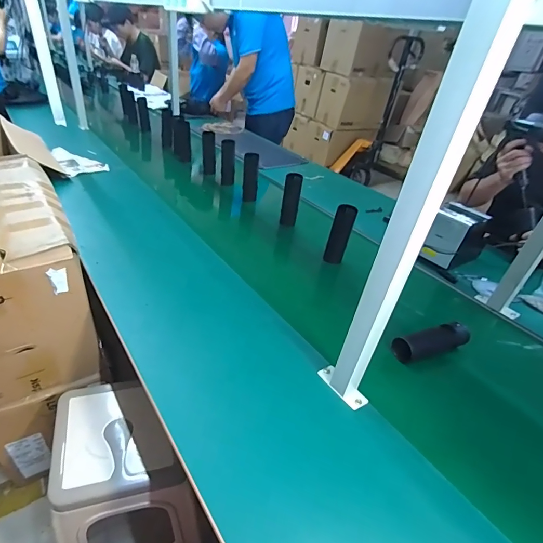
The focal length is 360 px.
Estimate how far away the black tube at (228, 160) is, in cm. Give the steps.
Edge pixels: (228, 139), (227, 186)
True span ≈ 19.9 cm
Span in pixels = sqrt((228 - 227)^2 + (186 - 139)^2) = 47 px
Depth = focal length * true span / span in pixels = 360 * 19.9 / 47 = 152.4 cm
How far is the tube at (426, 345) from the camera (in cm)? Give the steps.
Edge pixels: (393, 353), (469, 331)
True span ≈ 17.2 cm
Span in pixels = sqrt((469 - 393)^2 + (353 - 331)^2) = 79 px
Depth = focal length * true span / span in pixels = 360 * 17.2 / 79 = 78.4 cm
